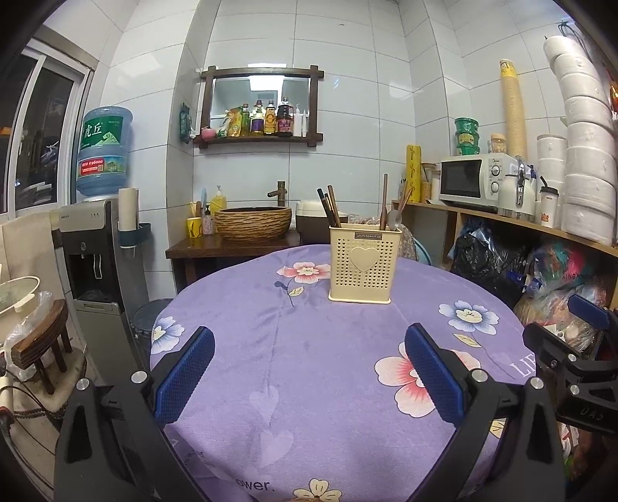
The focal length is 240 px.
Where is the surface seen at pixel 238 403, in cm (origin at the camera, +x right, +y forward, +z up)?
(-8.1, 22.4, -16.3)

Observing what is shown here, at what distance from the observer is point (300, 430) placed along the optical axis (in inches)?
7.67

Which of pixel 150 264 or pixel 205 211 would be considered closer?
pixel 150 264

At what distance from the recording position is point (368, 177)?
144.9 cm

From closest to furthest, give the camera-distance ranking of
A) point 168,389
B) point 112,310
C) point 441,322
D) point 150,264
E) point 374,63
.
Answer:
point 168,389 < point 441,322 < point 112,310 < point 150,264 < point 374,63

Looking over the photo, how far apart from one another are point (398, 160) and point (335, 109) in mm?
543

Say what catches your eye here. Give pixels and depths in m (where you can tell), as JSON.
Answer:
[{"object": "purple flowered cloth", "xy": [309, 367], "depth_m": 0.294}, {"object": "metal spoon", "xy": [394, 220], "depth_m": 0.480}, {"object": "cream perforated utensil holder", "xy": [364, 265], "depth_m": 0.458}, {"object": "woven basin", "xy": [253, 224], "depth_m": 0.982}, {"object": "microwave", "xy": [473, 182], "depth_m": 0.872}, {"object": "water dispenser", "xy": [97, 247]}]

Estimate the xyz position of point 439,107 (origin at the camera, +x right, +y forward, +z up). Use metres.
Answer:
(0.817, 1.094, 0.953)

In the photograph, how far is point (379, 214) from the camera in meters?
1.528

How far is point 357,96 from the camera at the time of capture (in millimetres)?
1282

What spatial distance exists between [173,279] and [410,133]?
1.740 m

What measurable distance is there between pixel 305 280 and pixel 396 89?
158.4 centimetres

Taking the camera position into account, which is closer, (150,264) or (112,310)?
(112,310)

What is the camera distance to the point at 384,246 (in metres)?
0.440

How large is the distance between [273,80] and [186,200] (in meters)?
0.921

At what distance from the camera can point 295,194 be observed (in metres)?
1.402

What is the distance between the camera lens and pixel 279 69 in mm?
1107

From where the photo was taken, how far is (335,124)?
1.318 metres
